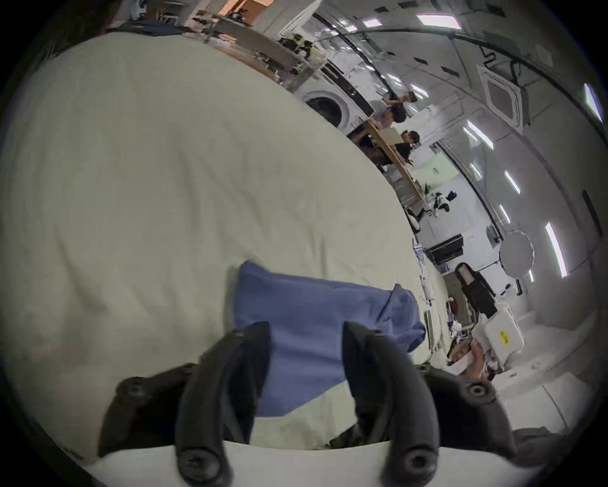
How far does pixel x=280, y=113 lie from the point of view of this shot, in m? 0.416 m
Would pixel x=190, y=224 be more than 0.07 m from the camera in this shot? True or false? True
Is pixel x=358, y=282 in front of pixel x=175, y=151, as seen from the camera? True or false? False
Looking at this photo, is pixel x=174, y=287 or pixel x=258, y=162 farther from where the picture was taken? Pixel x=258, y=162
